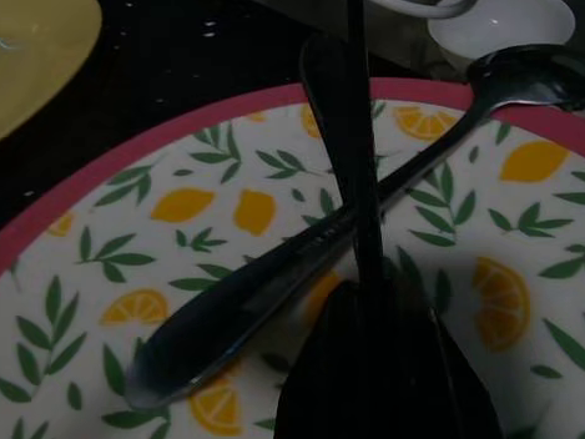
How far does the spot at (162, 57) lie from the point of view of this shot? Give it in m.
0.250 meters
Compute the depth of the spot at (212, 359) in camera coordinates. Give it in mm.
111 millimeters
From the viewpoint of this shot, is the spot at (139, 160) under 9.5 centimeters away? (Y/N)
N
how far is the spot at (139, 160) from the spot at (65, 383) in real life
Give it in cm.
7.8 centimeters
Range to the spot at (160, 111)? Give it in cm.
22.1 centimeters
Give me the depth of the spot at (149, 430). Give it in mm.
124 millimeters
